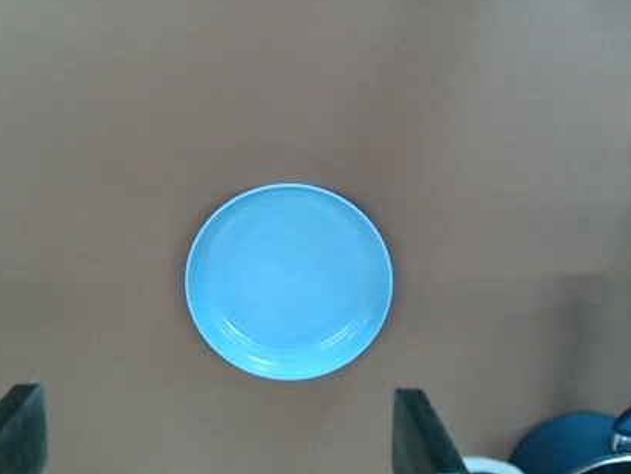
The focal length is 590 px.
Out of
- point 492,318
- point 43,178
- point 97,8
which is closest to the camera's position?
point 97,8

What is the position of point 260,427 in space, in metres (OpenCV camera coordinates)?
(-0.059, 0.199, 0.638)

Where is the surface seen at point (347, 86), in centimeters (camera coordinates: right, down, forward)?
(3.0, -14.1, 54.8)

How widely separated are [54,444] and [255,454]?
8.61 inches

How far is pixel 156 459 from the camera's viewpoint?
2.112 ft

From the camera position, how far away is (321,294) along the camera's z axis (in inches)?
23.47

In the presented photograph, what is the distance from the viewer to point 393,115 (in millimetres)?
557

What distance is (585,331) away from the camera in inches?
24.50

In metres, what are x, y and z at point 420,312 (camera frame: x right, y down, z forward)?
(0.104, 0.074, 0.610)

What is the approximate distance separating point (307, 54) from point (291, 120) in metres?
0.063

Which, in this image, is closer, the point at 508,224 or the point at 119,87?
the point at 119,87

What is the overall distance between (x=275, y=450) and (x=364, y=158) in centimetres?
32.4

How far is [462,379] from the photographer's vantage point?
0.631m

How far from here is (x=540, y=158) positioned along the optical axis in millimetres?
574

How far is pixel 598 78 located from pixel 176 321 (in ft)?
1.532

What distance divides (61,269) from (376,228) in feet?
1.045

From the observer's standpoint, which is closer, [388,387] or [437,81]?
[437,81]

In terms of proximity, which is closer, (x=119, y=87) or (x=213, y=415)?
(x=119, y=87)

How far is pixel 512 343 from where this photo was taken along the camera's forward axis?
62.3cm

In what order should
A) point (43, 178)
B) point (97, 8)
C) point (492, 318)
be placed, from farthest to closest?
1. point (492, 318)
2. point (43, 178)
3. point (97, 8)

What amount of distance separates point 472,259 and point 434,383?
136 millimetres

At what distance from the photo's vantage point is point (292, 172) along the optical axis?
0.567 meters

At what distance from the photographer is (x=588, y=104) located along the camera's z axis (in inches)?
22.14
